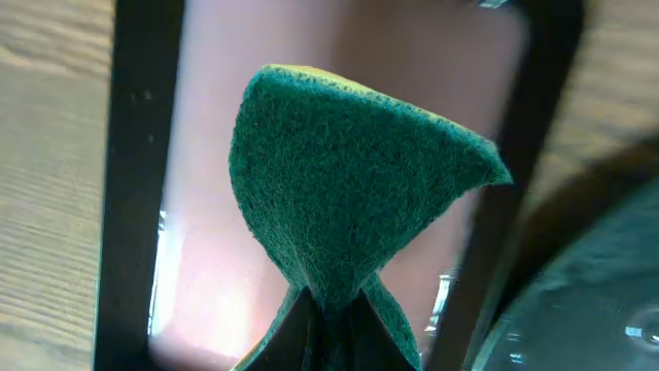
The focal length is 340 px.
Of point (x=40, y=285) and point (x=483, y=133), the one farther from the camera is point (x=40, y=285).
Point (x=154, y=17) is farther from the camera than point (x=352, y=194) by eight centimetres.
The distance from point (x=352, y=194) to point (x=417, y=260) is twelve centimetres.
